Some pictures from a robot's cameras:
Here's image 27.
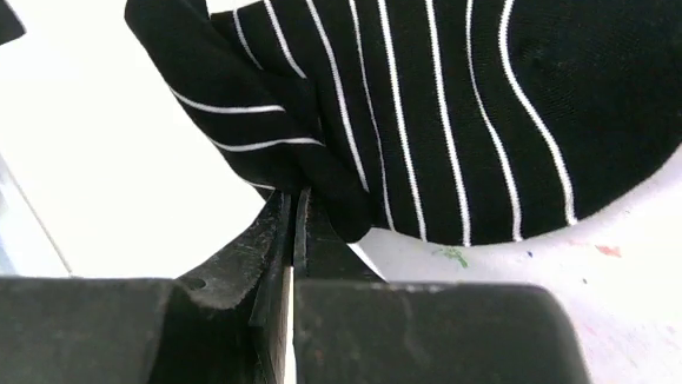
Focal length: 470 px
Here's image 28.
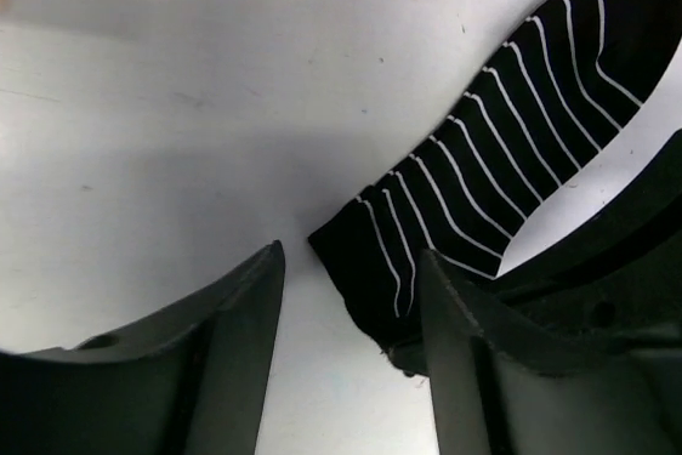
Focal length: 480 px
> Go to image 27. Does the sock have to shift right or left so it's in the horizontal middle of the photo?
left
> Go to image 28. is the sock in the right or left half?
right
